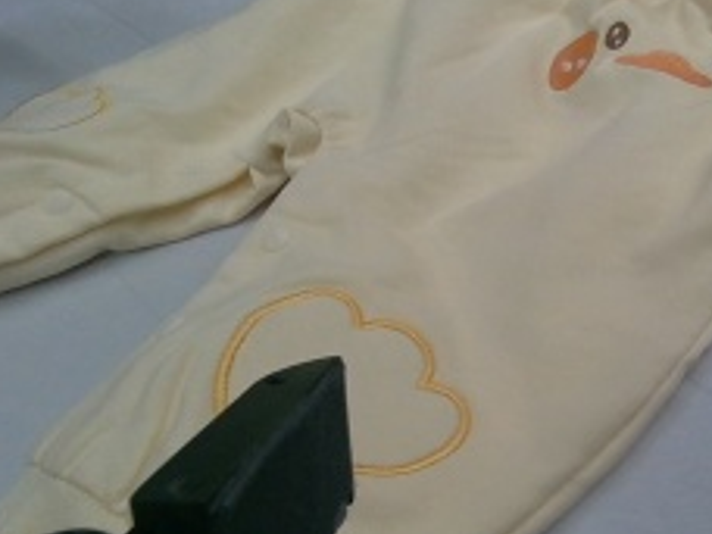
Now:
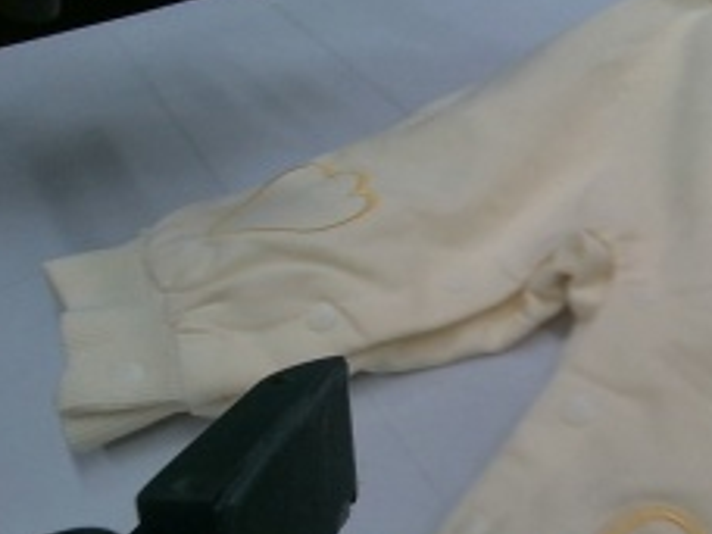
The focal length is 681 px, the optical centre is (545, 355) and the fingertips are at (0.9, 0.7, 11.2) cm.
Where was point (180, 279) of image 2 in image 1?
out of view
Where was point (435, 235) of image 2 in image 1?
[170, 131]
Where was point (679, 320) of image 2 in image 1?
[371, 168]
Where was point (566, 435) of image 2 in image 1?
[264, 258]
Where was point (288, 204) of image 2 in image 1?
[28, 117]
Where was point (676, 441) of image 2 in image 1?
[352, 250]
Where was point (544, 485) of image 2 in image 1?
[236, 290]
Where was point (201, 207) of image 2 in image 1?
out of view
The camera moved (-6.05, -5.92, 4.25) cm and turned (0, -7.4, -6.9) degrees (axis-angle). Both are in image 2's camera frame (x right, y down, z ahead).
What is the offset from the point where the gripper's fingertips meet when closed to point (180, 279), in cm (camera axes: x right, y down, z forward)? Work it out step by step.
Same point in image 1: out of view, so can't triangulate
Depth by eye ≈ 21.1 cm
Right of the camera = (x - centre x) × depth / focal length = (180 - 545) × 21.1 / 681 = -11.3 cm
Down from the camera = (y - centre y) × depth / focal length = (279 - 355) × 21.1 / 681 = -2.4 cm
From the fingertips = (right, down, depth) - fingertips = (-11.3, -2.4, 21.1) - (0.9, 0.7, 11.2) = (-12.2, -3.1, 9.9) cm
Would the fingertips close on that exact spot? no
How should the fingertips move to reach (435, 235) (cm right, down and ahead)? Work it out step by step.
Same point in image 1: (170, 131)
Lens distortion: small
Corrected for the turn = (170, 131) rotated by (0, 7.4, 6.9) degrees = (305, 108)
Disparity in x = 305 - 435 = -130 px
Pixels from centre = 305 - 545 = -240 px
Depth = (focal length × move right - pixels from centre × move ahead) / disparity = (681 × (-6.05) - (-240) × 4.25) / (-130) = (-4120.05 - (-1020)) / (-130) = -3100.05 / (-130) = 23.8 cm
Right of the camera = (x - centre x) × depth / focal length = (435 - 545) × 23.8 / 681 = -3.8 cm
Down from the camera = (y - centre y) × depth / focal length = (235 - 355) × 23.8 / 681 = -4.2 cm
From the fingertips = (right, down, depth) - fingertips = (-3.8, -4.2, 23.8) - (0.9, 0.7, 11.2) = (-4.7, -4.9, 12.6) cm
Would the fingertips close on that exact spot? no
